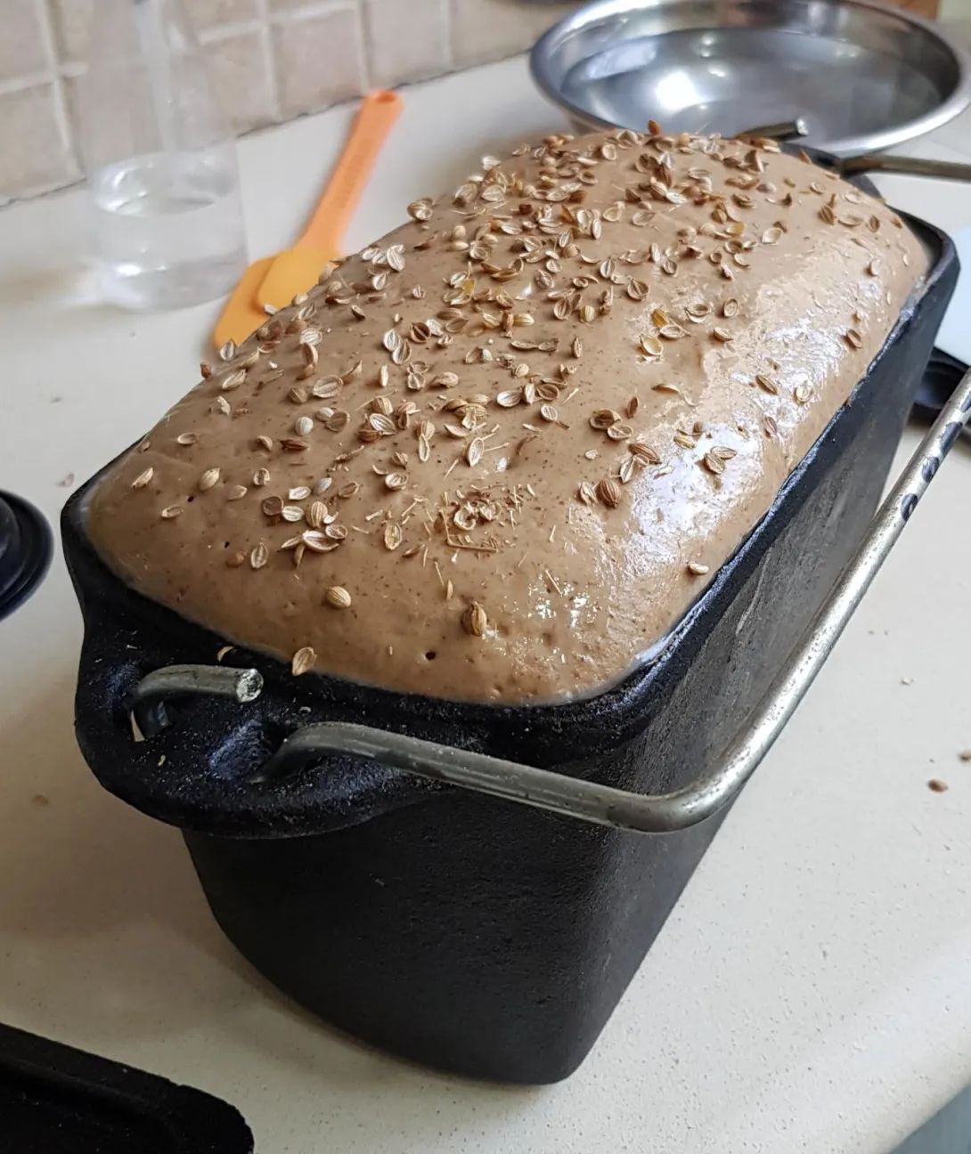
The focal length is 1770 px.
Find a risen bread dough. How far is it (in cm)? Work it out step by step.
Location: (516, 416)
Endpoints: (159, 600), (897, 219)
Apparent size = √((897 − 159)² + (600 − 219)²) = 831 px
Real size ≈ 21.0 cm
Depth = focal length × real size / apparent size = 1770 × 21.0 / 831 = 44.7 cm
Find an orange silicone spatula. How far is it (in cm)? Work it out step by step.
Location: (332, 205)
Endpoints: (258, 322), (395, 93)
Apparent size = √((395 − 258)² + (322 − 93)²) = 267 px
Real size ≈ 11.8 cm
Depth = focal length × real size / apparent size = 1770 × 11.8 / 267 = 78.2 cm
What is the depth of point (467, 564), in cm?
40.9
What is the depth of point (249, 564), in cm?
41.4
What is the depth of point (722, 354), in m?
0.464
